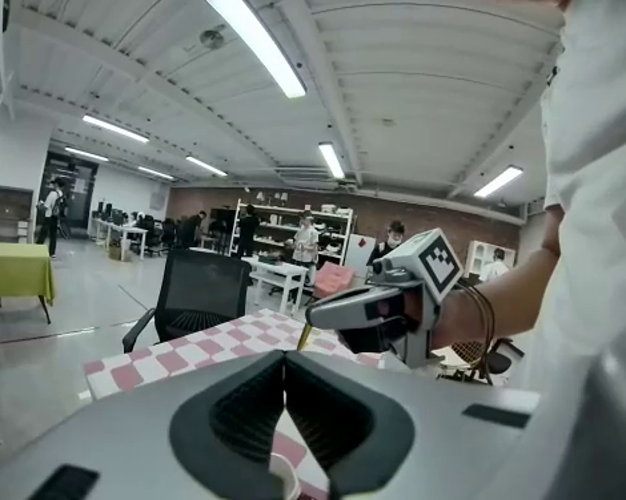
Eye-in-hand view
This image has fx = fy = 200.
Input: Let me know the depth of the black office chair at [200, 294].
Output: 0.97 m
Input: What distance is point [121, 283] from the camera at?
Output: 2.29 m
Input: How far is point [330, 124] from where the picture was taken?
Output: 2.74 m
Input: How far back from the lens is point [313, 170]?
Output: 4.34 m
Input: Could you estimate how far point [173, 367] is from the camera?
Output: 0.39 m
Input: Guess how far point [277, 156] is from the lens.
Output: 4.18 m
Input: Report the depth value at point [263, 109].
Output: 2.51 m
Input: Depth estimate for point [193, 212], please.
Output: 4.68 m
